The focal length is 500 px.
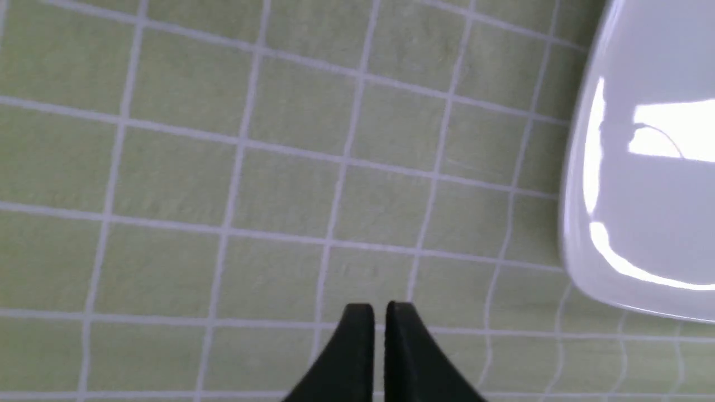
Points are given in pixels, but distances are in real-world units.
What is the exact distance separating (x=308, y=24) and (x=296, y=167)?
0.213 feet

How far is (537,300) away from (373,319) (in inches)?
8.40

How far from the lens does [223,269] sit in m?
0.235

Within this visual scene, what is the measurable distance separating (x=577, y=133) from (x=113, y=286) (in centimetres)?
23.7

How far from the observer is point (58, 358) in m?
0.218

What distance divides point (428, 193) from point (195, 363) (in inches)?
5.52

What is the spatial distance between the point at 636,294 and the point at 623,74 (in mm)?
128

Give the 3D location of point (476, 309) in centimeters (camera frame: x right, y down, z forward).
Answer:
(6.5, 5.7, 28.2)

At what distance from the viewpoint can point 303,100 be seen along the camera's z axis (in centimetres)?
23.3

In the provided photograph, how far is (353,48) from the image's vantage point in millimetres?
236

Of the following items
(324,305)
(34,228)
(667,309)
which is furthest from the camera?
(667,309)

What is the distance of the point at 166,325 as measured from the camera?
0.230 meters

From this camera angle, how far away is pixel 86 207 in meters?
0.213

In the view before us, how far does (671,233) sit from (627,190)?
1.81 inches

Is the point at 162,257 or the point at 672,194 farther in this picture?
the point at 672,194

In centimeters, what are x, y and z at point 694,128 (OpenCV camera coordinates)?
(19.7, -4.7, 29.9)

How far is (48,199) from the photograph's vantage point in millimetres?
208

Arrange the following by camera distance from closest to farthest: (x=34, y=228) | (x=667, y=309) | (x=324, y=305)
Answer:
(x=34, y=228) < (x=324, y=305) < (x=667, y=309)

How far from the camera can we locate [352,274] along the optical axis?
25.5cm

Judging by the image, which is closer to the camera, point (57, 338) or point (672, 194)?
point (57, 338)

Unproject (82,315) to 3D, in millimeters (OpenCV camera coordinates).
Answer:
(-120, 47, 218)

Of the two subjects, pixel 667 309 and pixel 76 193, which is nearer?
pixel 76 193

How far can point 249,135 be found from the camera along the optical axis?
22.8cm
